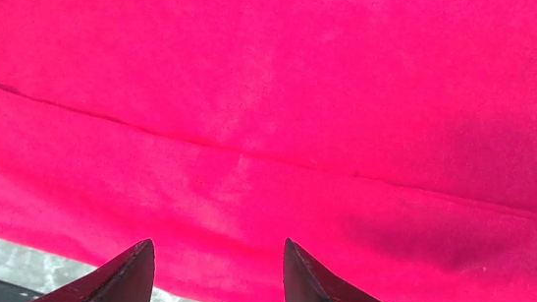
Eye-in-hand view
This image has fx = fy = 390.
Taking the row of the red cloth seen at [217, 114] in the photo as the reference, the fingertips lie below it.
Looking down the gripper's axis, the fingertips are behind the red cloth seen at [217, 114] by 8.7 cm.
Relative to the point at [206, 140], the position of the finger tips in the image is lower.
